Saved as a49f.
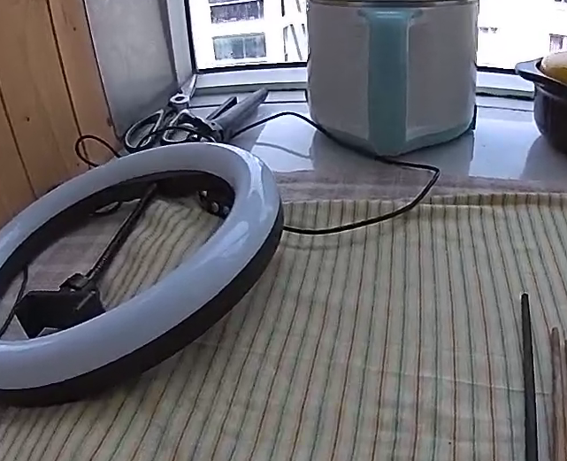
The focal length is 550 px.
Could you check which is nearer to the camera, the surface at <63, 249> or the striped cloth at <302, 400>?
striped cloth at <302, 400>
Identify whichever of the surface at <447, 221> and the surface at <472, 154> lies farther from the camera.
surface at <472, 154>
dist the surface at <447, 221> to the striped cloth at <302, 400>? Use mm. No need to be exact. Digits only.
188
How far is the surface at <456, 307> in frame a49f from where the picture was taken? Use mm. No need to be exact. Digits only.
306
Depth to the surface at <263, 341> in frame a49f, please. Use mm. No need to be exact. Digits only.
300
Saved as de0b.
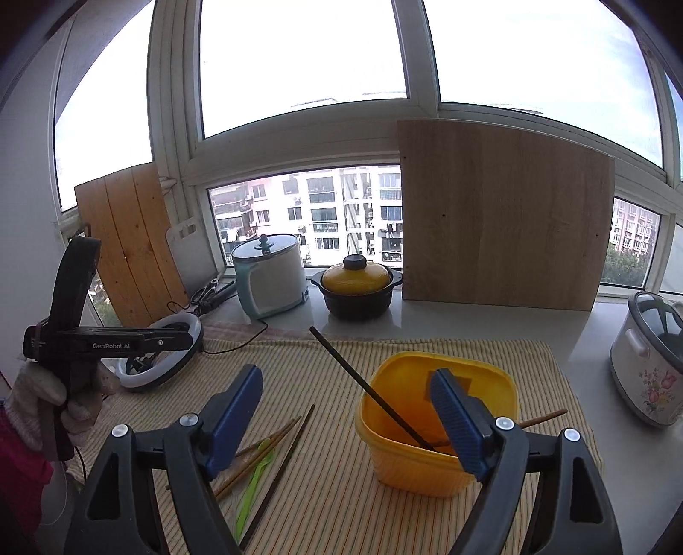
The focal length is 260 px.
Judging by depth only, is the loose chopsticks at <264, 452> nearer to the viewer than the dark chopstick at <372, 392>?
No.
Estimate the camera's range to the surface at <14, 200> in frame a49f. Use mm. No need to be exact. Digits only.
438
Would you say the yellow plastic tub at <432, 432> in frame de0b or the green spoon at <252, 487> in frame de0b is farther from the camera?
yellow plastic tub
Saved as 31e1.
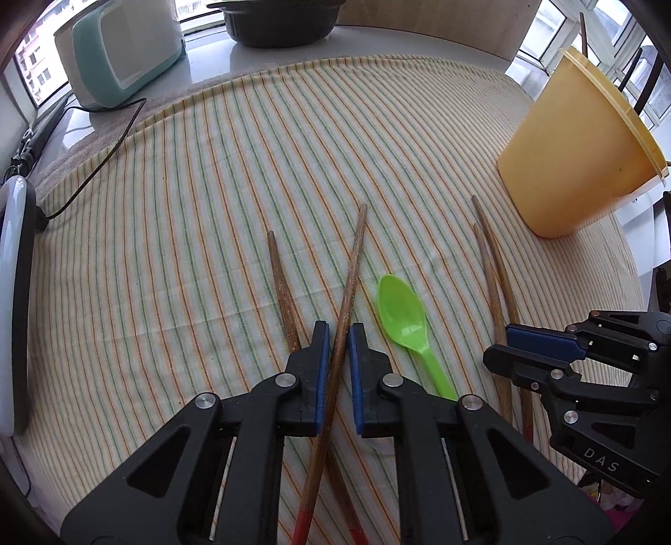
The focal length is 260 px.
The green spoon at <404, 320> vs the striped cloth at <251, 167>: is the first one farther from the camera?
No.
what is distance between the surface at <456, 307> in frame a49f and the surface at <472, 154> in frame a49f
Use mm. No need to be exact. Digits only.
236
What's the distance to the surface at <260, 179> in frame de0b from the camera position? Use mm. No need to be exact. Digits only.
672
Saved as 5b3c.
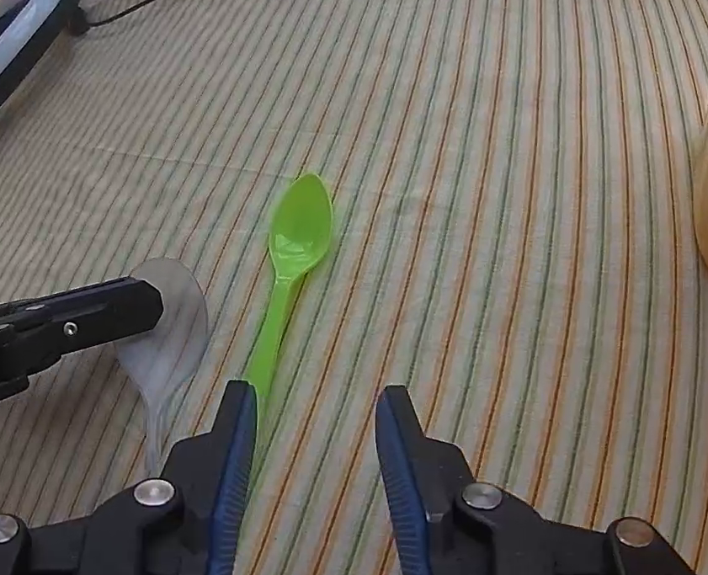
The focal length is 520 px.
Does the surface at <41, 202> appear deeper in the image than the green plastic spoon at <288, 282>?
Yes.
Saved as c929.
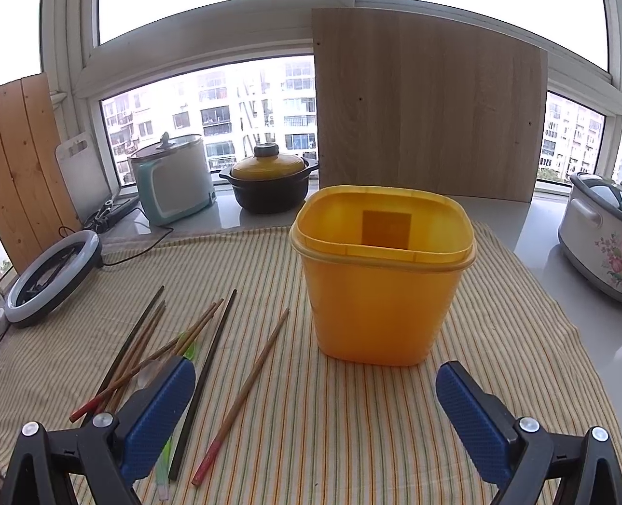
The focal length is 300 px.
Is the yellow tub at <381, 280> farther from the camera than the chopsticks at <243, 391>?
No.
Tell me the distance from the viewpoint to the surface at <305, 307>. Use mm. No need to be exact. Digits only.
349
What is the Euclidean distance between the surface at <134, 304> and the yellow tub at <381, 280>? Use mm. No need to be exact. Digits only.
343
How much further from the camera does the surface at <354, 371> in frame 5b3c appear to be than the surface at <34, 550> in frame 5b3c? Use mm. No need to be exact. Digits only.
105
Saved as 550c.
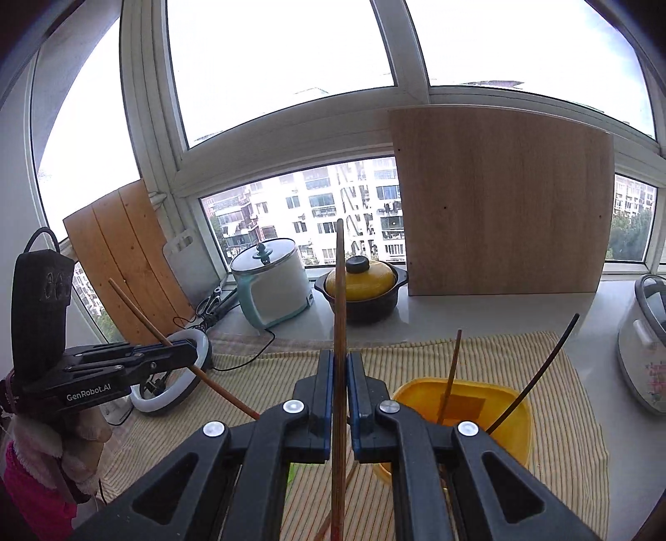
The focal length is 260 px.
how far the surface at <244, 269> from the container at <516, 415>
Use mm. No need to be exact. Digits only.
536
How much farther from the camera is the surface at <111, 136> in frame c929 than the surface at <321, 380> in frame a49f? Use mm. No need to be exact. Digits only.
400
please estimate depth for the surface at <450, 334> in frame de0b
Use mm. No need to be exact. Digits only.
491
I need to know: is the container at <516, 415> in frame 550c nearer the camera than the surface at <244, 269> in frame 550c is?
Yes.
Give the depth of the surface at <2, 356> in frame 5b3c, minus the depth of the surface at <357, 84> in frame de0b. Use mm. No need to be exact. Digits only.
-343
